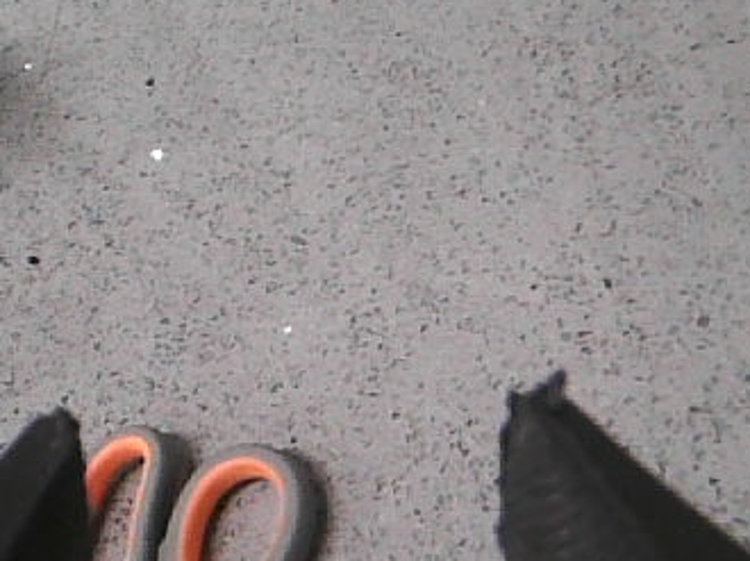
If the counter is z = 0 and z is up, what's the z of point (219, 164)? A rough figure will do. 0cm
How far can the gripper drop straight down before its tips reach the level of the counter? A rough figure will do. 16cm
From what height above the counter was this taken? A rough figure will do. 26cm
